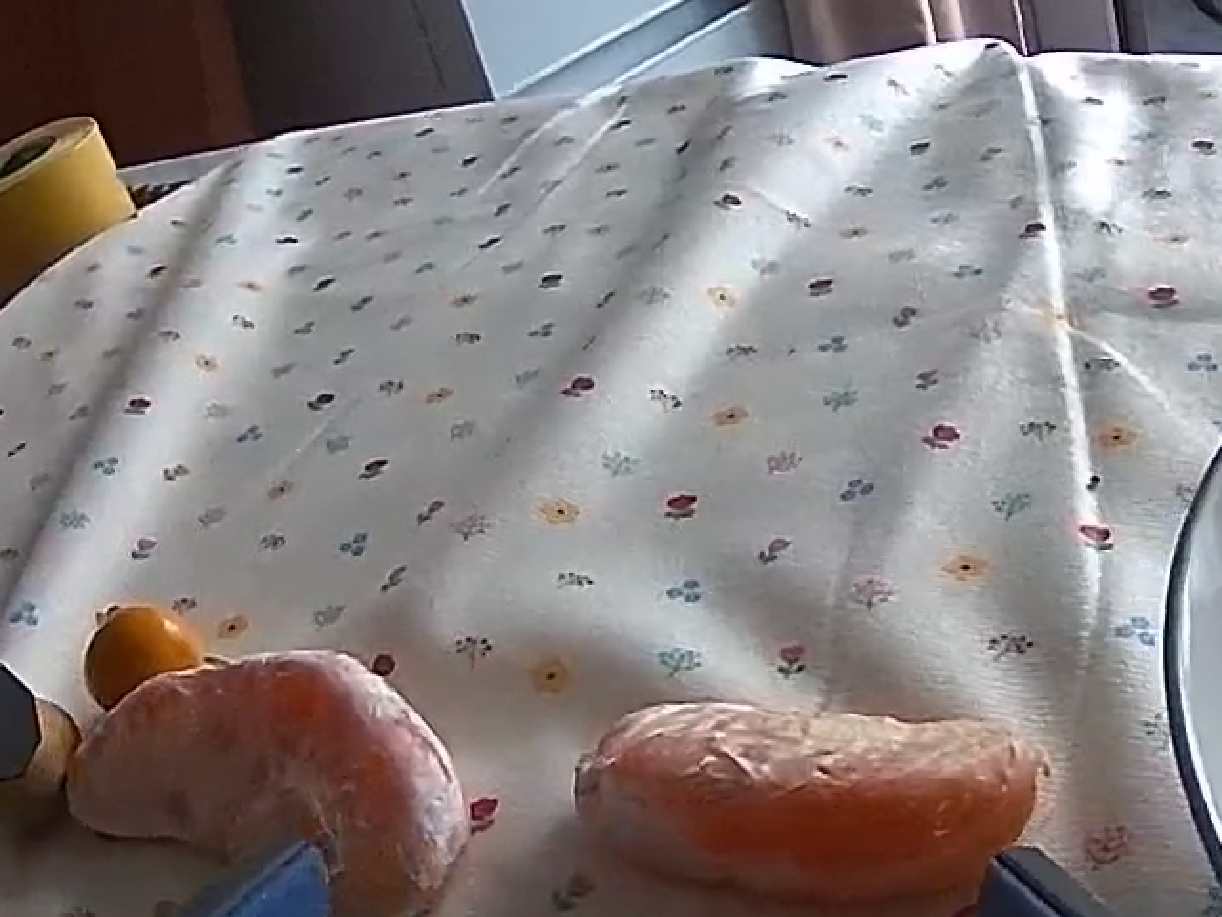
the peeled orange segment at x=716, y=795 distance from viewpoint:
21 cm
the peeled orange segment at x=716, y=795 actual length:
7 cm
